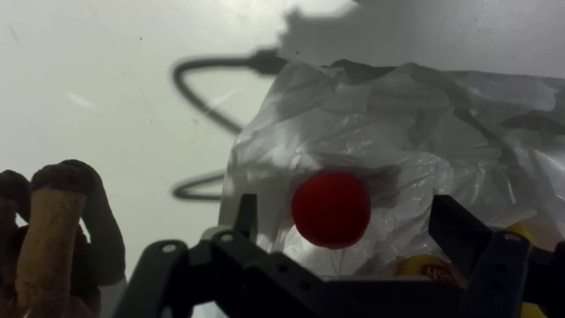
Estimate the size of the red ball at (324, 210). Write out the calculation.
Real size ≈ 4.4 cm
Opposite edges: (291, 210), (370, 210)
Size in pixels = 370 − 291 = 79 px
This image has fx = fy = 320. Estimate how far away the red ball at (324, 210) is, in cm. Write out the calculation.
Depth = focal length × real size ÷ size in pixels = 320 × 4.4 ÷ 79 = 17.8 cm
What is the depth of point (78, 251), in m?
0.238
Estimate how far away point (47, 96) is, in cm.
19.6
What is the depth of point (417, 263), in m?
0.211
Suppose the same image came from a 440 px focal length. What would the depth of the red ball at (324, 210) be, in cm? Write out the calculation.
Depth = focal length × real size ÷ size in pixels = 440 × 4.4 ÷ 79 = 24.5 cm
